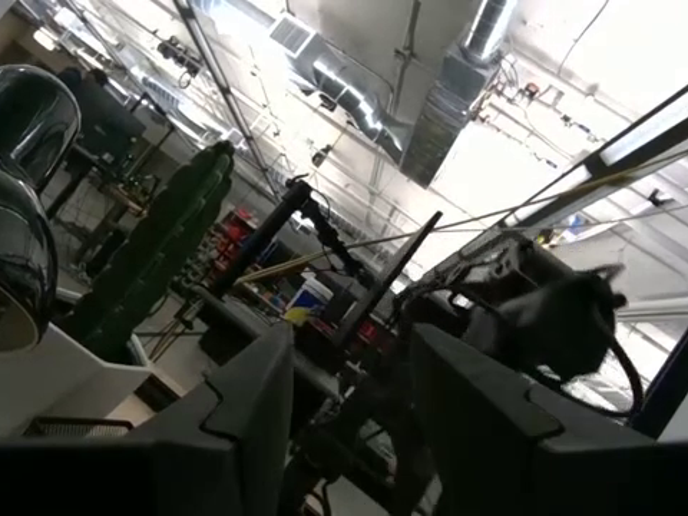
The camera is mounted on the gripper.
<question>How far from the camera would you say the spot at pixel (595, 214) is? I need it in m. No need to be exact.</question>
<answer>3.6 meters</answer>
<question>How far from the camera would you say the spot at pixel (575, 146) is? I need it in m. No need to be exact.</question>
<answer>3.2 meters</answer>
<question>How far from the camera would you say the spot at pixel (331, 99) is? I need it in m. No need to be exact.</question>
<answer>3.9 meters</answer>
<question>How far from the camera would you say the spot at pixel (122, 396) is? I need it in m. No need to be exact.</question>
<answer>0.4 meters</answer>
